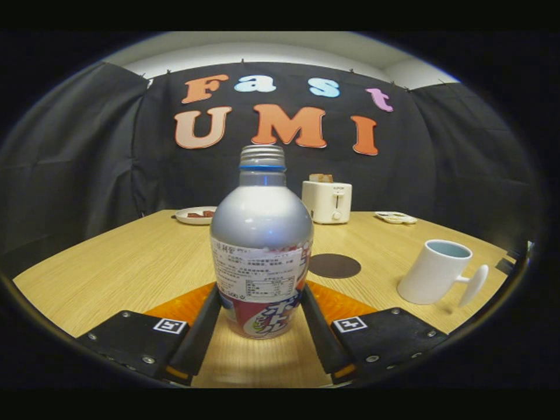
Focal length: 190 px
### At what distance from the camera does the counter at pixel (122,268) appear?
0.202 meters

### The dark round coaster at pixel (334,265) further away than the bottle at pixel (261,245)? Write 1 for yes and 0 for no.
1

### Identify whichever of the spot at (370,274) and the spot at (167,277) lies farther from the camera.
the spot at (370,274)

### is the camera less than 0.29 meters away from the spot at (167,136)
Write 1 for yes and 0 for no.
0

### More than 0.33 meters between the camera and the spot at (336,104)? Write 1 for yes and 0 for no.
1

